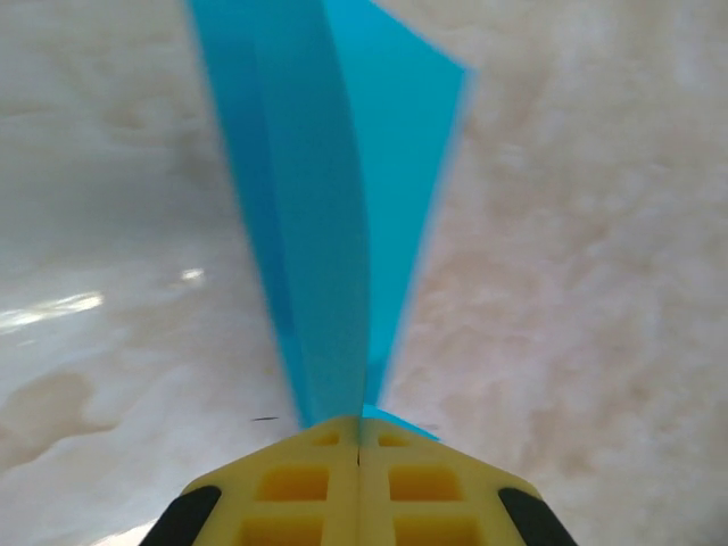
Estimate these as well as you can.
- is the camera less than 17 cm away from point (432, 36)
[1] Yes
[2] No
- 2
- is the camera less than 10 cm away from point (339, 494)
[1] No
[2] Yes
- 2
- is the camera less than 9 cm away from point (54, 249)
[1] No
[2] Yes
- 1
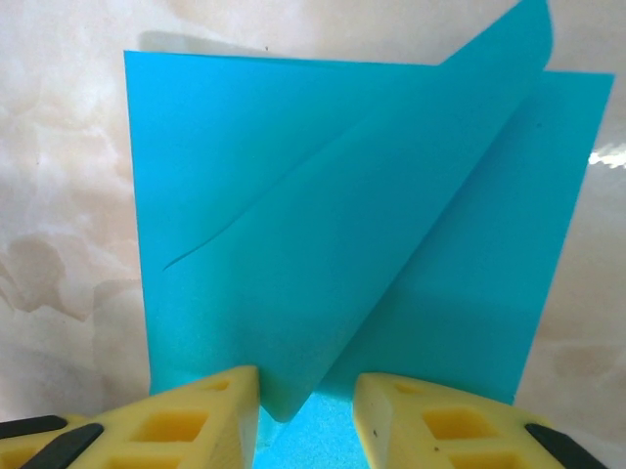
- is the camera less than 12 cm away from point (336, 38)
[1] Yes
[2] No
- 1
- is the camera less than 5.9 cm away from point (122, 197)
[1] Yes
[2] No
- 2
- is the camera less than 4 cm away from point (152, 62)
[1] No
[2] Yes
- 1
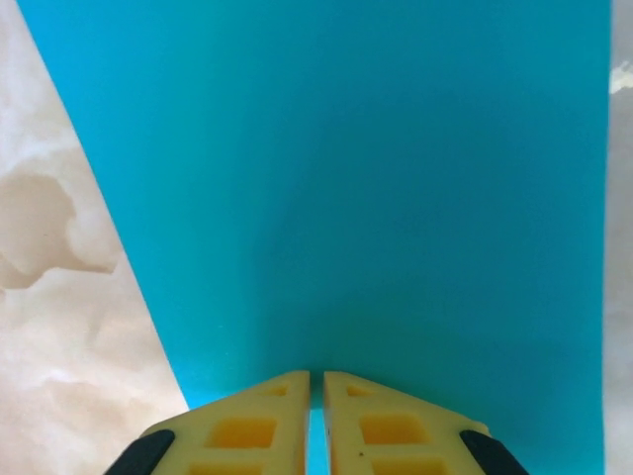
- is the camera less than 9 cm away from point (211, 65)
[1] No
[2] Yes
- 2
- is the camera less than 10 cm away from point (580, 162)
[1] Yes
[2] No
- 1
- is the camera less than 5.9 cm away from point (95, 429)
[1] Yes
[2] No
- 2
